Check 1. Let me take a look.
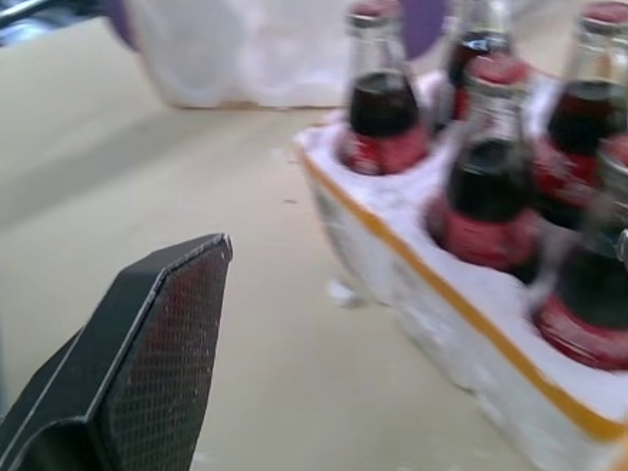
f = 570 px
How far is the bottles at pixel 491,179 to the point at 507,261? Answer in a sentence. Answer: The Euclidean distance from the bottles at pixel 491,179 to the point at 507,261 measures 2 inches.
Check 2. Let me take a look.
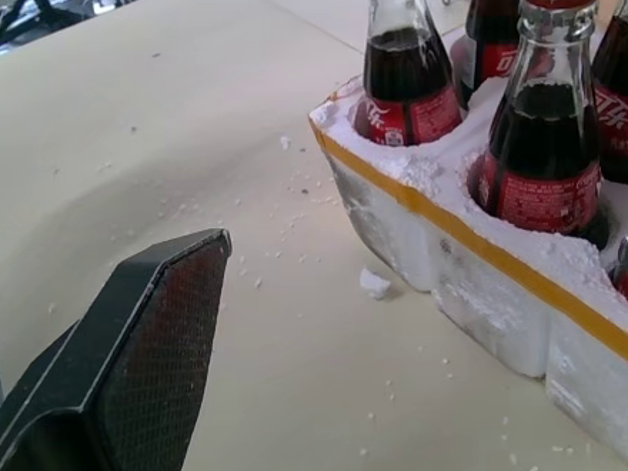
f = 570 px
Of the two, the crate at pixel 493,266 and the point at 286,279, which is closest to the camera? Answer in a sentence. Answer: Of the crate at pixel 493,266 and the point at 286,279, the one in front from the camera's view is the crate at pixel 493,266.
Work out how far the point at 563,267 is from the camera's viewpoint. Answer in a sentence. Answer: The point at 563,267 appears at a camera distance of 8 inches.
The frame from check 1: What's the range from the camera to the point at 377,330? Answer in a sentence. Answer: The image puts the point at 377,330 at a depth of 15 inches.
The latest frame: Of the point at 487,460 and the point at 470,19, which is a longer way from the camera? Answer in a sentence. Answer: Comparing how far the point at 487,460 and the point at 470,19 are from the camera, the farther is the point at 470,19.
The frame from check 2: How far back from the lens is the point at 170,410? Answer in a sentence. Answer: The estimated depth of the point at 170,410 from the camera is 3 inches.
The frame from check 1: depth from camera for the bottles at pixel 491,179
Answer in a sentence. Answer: From where the picture was taken, the bottles at pixel 491,179 are about 10 inches away.
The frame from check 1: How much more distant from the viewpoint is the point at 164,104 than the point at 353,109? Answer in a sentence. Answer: The depth of the point at 164,104 minus the depth of the point at 353,109 comes out to 12 inches.
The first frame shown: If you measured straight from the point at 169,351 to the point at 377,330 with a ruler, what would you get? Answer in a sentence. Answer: The real-world distance between the point at 169,351 and the point at 377,330 is approximately 12 inches.
